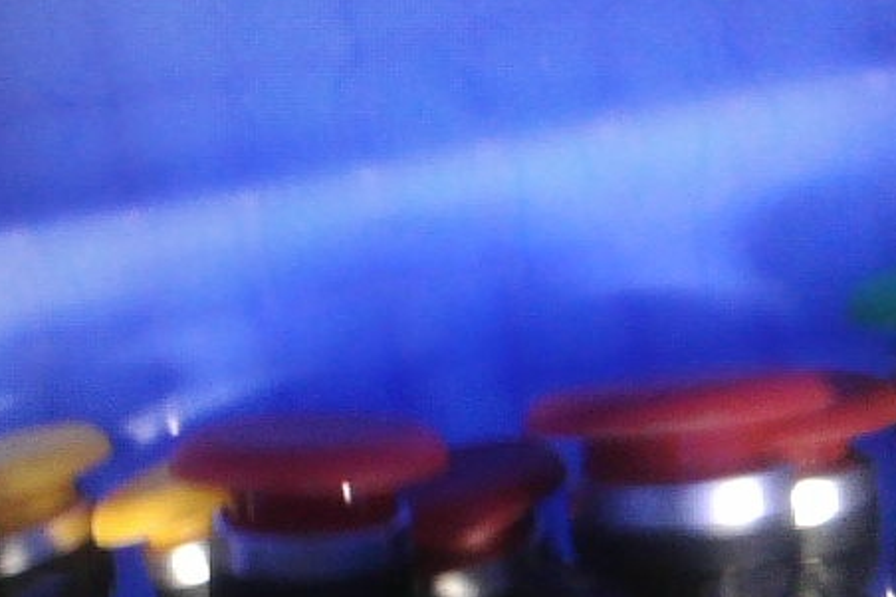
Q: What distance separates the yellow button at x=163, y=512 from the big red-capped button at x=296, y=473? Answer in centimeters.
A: The distance separating the yellow button at x=163, y=512 and the big red-capped button at x=296, y=473 is roughly 4.0 cm.
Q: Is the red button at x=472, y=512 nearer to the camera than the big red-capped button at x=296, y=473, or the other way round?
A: In the comparison between the big red-capped button at x=296, y=473 and the red button at x=472, y=512, the closer to the camera is the big red-capped button.
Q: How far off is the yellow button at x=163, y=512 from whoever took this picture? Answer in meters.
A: The depth of the yellow button at x=163, y=512 is 0.153 m.
